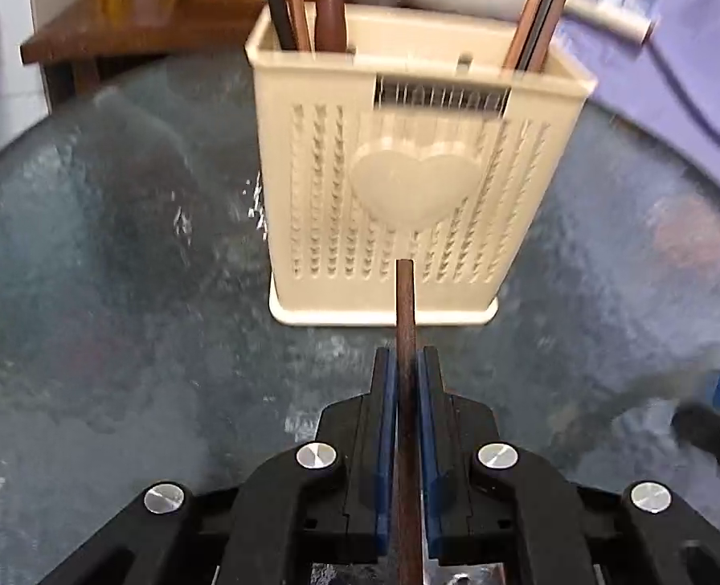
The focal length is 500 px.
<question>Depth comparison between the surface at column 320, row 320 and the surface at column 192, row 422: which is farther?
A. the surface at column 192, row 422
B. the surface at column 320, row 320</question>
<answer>B.</answer>
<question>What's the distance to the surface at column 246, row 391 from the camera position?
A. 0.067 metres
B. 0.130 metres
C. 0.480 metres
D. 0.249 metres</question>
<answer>D.</answer>
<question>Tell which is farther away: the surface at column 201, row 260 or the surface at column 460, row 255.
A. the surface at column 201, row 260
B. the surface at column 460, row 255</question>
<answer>A.</answer>
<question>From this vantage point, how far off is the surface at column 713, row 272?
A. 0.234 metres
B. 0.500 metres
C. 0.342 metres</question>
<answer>C.</answer>
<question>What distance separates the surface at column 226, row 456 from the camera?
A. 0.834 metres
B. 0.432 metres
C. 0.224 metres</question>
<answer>C.</answer>
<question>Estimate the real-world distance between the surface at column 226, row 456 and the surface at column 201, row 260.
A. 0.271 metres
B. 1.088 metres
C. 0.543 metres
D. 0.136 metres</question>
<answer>D.</answer>
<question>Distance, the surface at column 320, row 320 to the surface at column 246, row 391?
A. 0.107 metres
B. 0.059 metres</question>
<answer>B.</answer>
